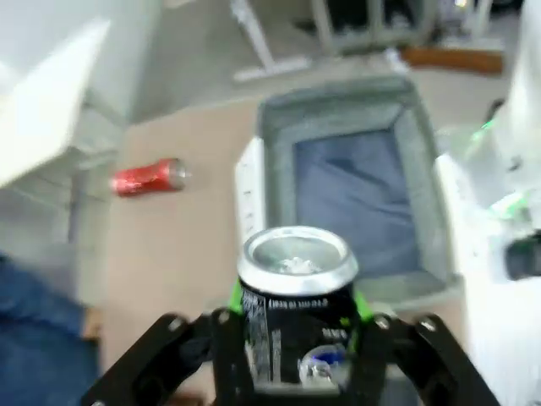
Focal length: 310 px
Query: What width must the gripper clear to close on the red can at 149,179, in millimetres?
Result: Roughly 49 mm
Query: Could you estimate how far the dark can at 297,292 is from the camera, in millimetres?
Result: Roughly 115 mm
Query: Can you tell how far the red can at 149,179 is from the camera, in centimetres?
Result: Roughly 49 cm
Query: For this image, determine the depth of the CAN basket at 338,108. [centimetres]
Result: Roughly 42 cm
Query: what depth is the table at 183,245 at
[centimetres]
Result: Roughly 48 cm
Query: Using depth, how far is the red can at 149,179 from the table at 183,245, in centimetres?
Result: Roughly 13 cm
